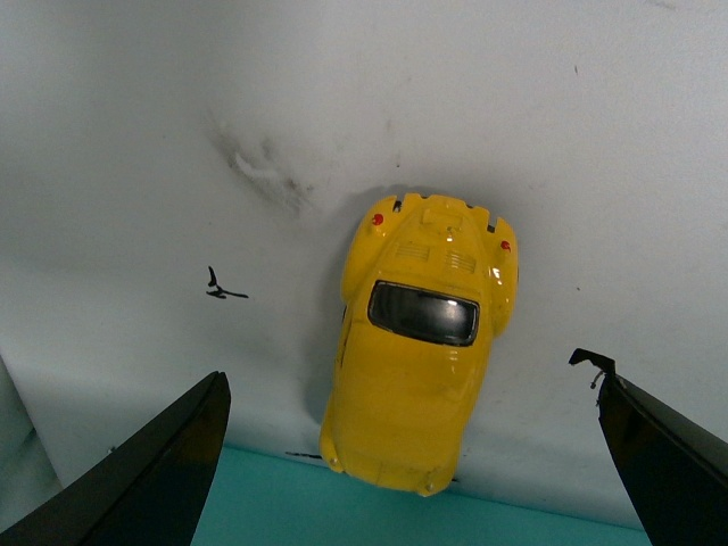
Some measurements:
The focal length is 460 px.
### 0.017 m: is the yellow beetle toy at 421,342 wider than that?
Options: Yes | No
Yes

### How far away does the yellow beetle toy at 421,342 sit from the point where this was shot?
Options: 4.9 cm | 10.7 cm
10.7 cm

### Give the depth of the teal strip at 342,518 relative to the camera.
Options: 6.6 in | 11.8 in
6.6 in

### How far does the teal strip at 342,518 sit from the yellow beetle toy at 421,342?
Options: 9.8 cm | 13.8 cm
9.8 cm

